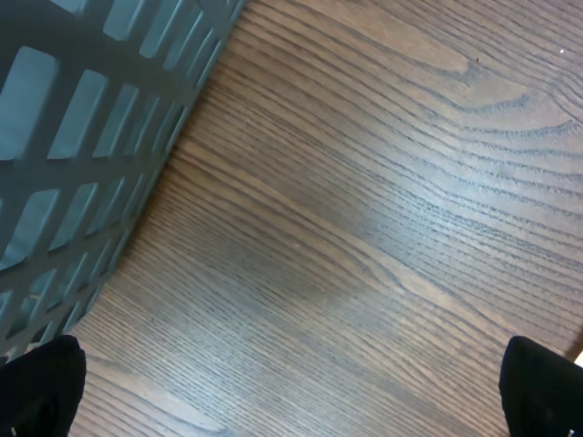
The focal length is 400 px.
How far back from the lens is pixel (255, 262)? Answer in centimetres. No need to be exact. Spell it out.
twenty-six centimetres
Would you say pixel (513, 208) lies more than 10 centimetres from where the camera is? Yes or no?
yes
Determine whether pixel (494, 307) is located at a distance greater than 20 centimetres from the camera. Yes or no?
yes
I want the depth gap: how far behind pixel (114, 95) is pixel (469, 39)? Answer in centimetres. No need to be exact. Spell it out.
eight centimetres
Tell me the distance from the viewpoint to pixel (396, 160). Answer in centimetres. No need to be exact. Spell it out.
twenty-four centimetres
pixel (350, 262) further than 10 centimetres from cam
Yes or no?
yes
